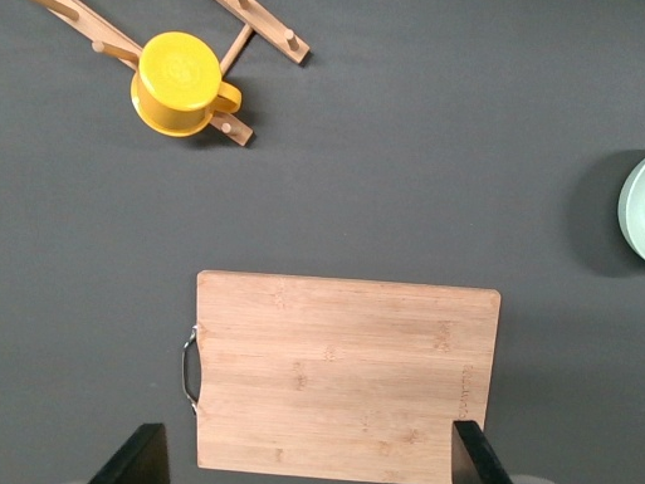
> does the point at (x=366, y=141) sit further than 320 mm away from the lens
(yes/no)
yes
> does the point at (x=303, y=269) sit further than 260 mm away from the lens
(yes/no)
yes
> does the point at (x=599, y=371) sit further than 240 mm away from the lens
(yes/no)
yes
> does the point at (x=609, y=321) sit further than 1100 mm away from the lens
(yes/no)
no
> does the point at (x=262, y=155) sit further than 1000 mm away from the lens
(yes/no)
no
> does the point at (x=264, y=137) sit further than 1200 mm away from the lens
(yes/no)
no
